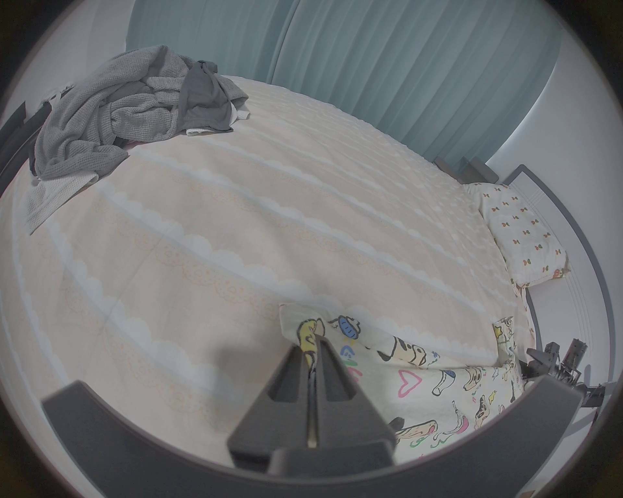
1. Depth of the surface at x=216, y=191 from the viewer?
about 152 mm
2. Depth of the surface at x=240, y=148 from the viewer?
about 211 mm
3. Depth of the surface at x=427, y=259 from the viewer?
about 208 mm
4. Depth of the surface at x=419, y=322 from the viewer?
about 144 mm
5. Depth of the surface at x=445, y=277 from the viewer?
about 201 mm
